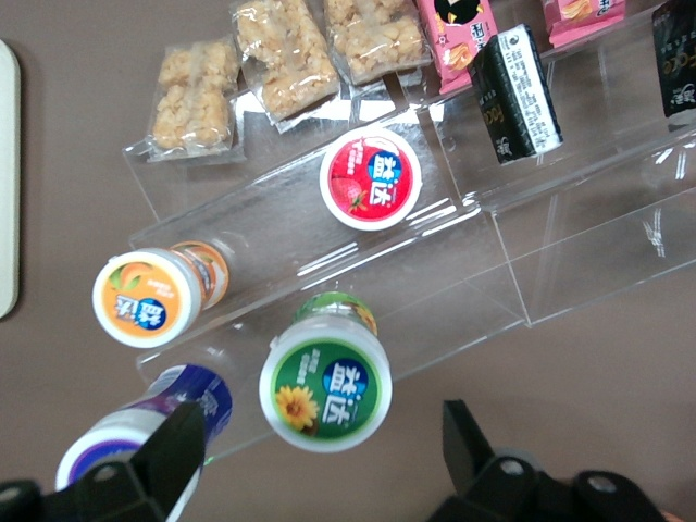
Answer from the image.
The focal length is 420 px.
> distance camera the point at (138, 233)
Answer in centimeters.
39.6 cm
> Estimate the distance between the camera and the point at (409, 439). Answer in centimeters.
42.0 cm
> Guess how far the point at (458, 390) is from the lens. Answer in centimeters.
41.5 cm
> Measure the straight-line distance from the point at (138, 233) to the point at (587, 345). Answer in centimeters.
44.8 cm
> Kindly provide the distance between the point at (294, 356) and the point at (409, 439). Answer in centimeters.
29.9 cm
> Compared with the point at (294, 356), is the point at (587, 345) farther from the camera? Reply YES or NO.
YES
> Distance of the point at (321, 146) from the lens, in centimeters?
37.9 cm
